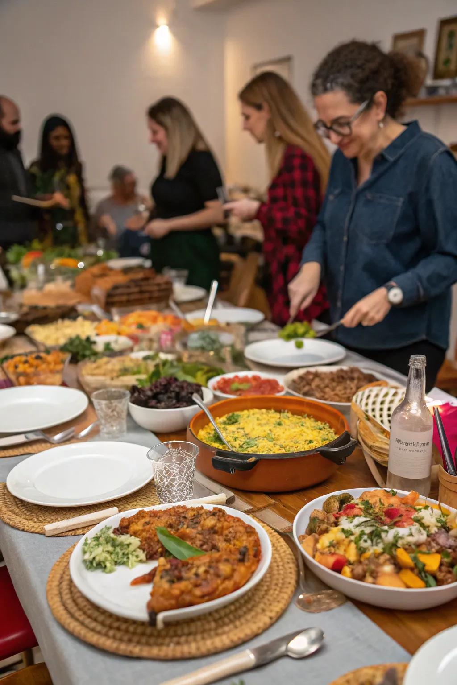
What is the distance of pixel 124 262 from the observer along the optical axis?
4160 millimetres

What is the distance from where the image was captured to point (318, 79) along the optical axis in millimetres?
2357

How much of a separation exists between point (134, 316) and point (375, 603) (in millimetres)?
1967

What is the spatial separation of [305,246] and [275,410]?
1.40 m

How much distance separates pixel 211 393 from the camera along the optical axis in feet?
6.07

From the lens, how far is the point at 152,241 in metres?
4.55

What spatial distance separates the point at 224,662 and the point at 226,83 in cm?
804

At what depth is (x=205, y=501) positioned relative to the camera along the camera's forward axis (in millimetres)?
1237

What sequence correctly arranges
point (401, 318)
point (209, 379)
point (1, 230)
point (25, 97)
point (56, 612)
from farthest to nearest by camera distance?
1. point (25, 97)
2. point (1, 230)
3. point (401, 318)
4. point (209, 379)
5. point (56, 612)

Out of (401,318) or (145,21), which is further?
(145,21)

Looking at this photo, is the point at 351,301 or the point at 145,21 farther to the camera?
the point at 145,21

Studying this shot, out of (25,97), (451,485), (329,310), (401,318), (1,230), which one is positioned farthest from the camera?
(25,97)

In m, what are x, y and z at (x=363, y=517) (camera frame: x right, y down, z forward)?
(0.24, 0.31, 1.09)

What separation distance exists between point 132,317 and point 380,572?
6.44ft

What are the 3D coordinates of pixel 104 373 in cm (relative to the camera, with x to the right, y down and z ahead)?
(-40, 10, 202)

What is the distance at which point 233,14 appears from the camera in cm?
763

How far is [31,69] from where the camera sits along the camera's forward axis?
6.57m

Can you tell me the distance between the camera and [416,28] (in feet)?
16.2

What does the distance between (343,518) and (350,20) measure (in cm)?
577

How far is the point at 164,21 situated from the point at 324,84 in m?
5.82

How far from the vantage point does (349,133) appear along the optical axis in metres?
2.35

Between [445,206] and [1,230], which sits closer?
[445,206]

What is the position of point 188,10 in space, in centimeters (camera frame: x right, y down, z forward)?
(-48, -402, 752)
